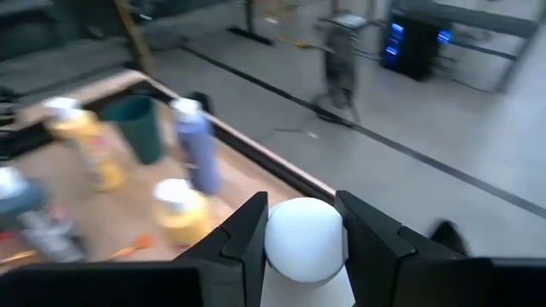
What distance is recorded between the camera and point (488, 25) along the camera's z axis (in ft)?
7.308

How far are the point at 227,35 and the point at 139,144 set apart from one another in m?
3.216

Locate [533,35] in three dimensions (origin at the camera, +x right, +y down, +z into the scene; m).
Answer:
(1.947, -0.904, 2.097)

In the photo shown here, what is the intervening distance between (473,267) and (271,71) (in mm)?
2739

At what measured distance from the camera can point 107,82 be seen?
29.21 inches

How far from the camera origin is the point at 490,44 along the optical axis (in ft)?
7.936

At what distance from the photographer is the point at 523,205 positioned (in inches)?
59.17

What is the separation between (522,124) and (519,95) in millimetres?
482

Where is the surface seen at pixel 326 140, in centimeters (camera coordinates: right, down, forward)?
(32.8, -9.2, 190.6)

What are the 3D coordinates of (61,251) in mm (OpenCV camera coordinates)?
(-269, 121, 339)

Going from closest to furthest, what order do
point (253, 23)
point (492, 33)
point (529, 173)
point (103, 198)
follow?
point (103, 198)
point (529, 173)
point (492, 33)
point (253, 23)

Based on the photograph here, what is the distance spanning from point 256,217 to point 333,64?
1.972m

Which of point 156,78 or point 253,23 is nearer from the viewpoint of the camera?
point 156,78

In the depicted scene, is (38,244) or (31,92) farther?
(31,92)

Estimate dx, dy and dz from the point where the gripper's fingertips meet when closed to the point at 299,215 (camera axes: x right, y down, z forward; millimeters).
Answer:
(-4, 1, -19)

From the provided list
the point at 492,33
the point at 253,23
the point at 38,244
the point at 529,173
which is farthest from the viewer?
the point at 253,23

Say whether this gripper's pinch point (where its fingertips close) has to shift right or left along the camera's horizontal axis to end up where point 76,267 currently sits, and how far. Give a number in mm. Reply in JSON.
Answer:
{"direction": "left", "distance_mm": 36}

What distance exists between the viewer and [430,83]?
251.7 centimetres

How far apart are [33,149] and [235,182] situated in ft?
1.374

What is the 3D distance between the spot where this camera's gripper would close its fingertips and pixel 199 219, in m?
0.195

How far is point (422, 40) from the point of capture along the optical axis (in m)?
2.377

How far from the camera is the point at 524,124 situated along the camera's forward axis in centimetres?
206.4

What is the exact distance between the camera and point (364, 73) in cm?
263.5

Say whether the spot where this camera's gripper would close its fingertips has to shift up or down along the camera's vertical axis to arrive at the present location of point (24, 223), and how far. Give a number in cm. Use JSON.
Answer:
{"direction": "down", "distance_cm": 5.5}

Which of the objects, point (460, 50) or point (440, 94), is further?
point (460, 50)

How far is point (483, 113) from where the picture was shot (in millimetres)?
2156

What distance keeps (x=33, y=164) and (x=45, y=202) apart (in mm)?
290
